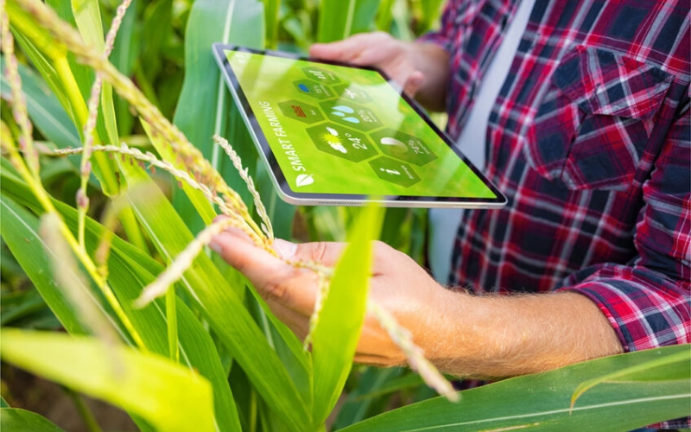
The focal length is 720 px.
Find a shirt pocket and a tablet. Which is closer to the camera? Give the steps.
Shirt pocket: pixel (595, 118), depth ≈ 63.1 cm
Tablet: pixel (345, 135), depth ≈ 55.2 cm
Compare the depths: 55.2 < 63.1
Closer to the camera: tablet
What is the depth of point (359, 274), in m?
0.324
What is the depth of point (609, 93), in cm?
61.7
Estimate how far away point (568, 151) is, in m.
0.646
